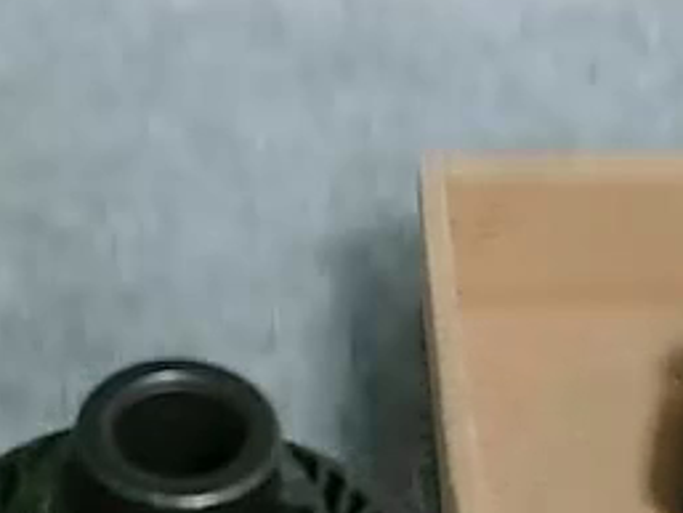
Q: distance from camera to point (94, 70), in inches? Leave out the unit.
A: 15.5
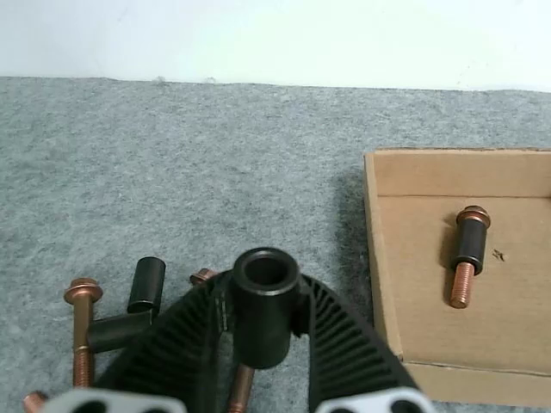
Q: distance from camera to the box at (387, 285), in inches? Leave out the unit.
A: 7.5
